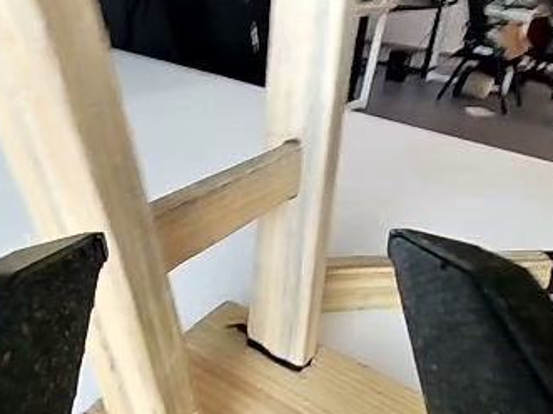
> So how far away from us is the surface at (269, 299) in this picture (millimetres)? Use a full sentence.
Relative to the camera, the surface at (269, 299) sits at a depth of 260 millimetres.
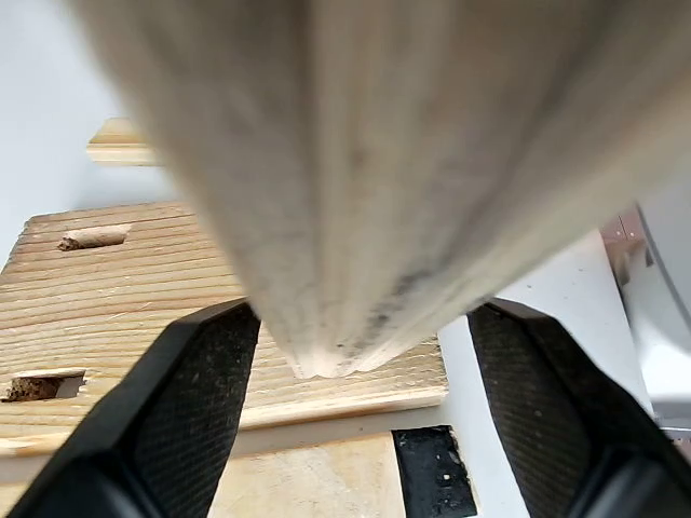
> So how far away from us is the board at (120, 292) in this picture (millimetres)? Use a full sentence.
Relative to the camera, the board at (120, 292) sits at a depth of 175 millimetres.
